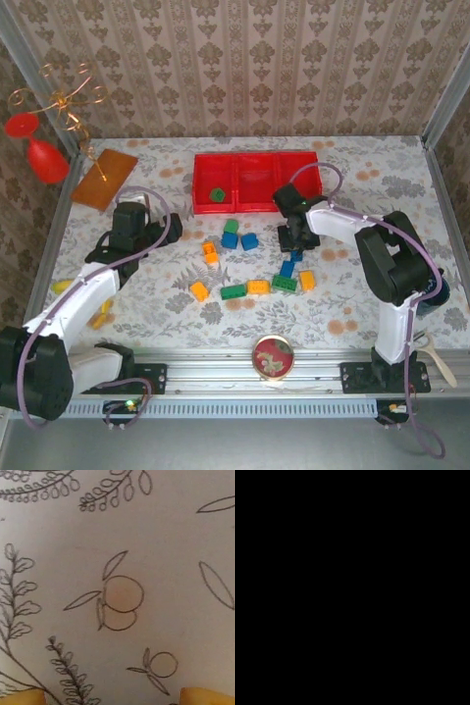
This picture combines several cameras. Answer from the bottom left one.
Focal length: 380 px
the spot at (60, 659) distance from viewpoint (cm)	9.3
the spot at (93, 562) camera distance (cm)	8.7
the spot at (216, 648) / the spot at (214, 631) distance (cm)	0.4
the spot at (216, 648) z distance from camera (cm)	9.3
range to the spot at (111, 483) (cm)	8.2
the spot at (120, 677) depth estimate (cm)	9.5
